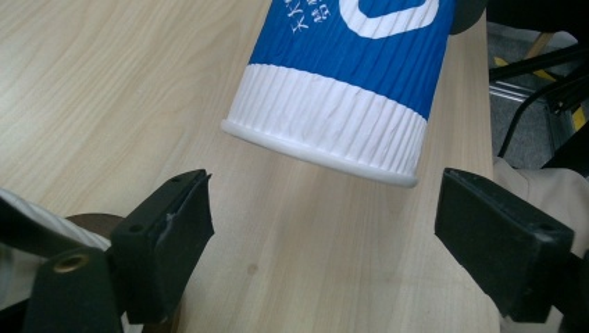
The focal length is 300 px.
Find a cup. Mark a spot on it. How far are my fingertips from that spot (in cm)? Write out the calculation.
Where the fingertips would meet: pixel (320, 186), depth: about 11.4 cm
Cup: pixel (332, 106), depth: about 8.3 cm
Ahead = object depth - fingertip depth = 8.3 - 11.4 = -3.1 cm
Right of the fingertips: about 0.1 cm
Down from the fingertips: about -2.4 cm
Total distance = sqrt(ahead^2 + right^2 + down^2) = sqrt((-3.1)^2 + 0.1^2 + (-2.4)^2) = 3.9 cm
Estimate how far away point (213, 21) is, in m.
0.278
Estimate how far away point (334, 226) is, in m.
0.198
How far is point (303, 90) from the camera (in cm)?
8.5
